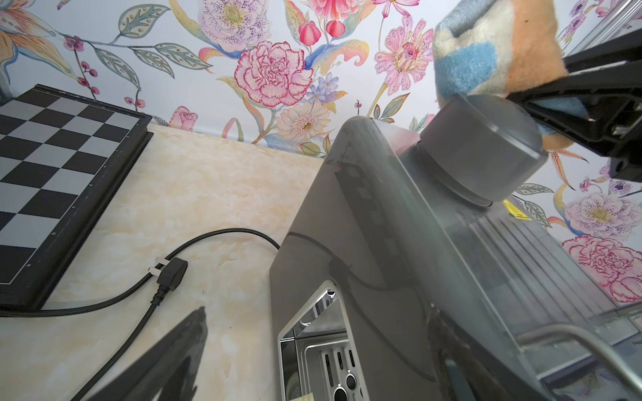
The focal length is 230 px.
Out of the grey coffee machine near (x=433, y=299) and the round grey knob, the one positioned farther from the gripper's fingertips is the round grey knob.
compared to the grey coffee machine near (x=433, y=299), the chessboard near (x=74, y=141) is more to the left in this shot.
the chessboard near (x=74, y=141) is the destination; in depth from the camera, the round grey knob goes farther
The way the grey coffee machine near (x=433, y=299) must go, vertically in the frame, to land at the chessboard near (x=74, y=141) is up.
